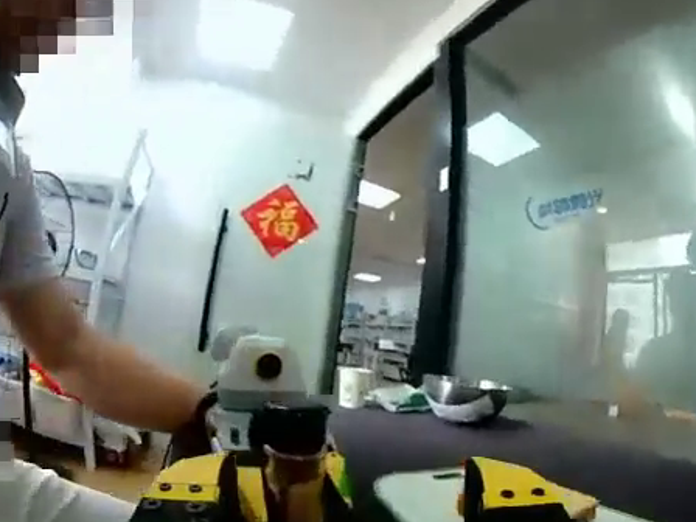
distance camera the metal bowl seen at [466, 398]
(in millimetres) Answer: 577 mm
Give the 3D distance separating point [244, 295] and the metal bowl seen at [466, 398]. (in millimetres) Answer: 908 mm
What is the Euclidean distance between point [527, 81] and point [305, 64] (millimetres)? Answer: 942 mm
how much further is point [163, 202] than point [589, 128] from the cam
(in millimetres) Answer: 533 mm
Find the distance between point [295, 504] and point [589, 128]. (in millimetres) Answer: 927 mm
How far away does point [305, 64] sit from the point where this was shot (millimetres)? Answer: 1298 mm
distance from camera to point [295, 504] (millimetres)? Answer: 139 mm
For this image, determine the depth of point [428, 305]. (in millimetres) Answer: 1000 mm
